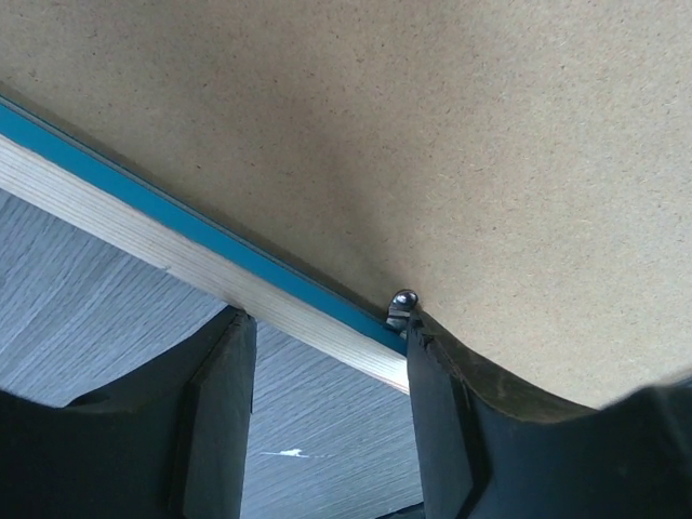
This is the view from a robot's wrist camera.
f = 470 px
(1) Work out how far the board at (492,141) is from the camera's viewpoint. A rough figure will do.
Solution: ~11 cm.
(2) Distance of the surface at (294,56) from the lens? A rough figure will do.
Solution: ~10 cm.
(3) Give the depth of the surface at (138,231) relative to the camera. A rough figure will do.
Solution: ~11 cm.
